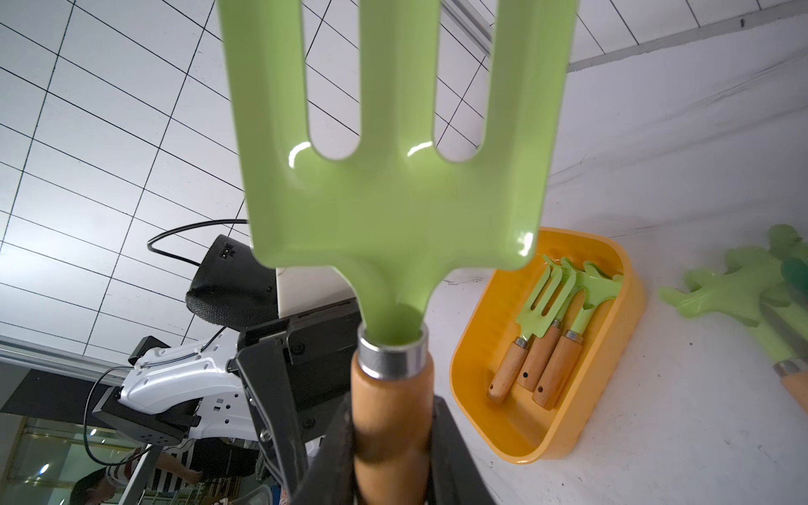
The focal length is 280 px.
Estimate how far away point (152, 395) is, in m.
0.342
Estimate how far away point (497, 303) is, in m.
0.416
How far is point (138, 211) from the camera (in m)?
0.557
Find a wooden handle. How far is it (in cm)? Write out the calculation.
Pixel: (394, 453)
Opposite edges: (354, 429), (430, 430)
Size in the image = √((430 - 354)² + (430 - 429)²) = 76 px
True size ≈ 1.9 cm
Depth = focal length · true size / size in the image = 280 · 1.9 / 76 = 7.0 cm
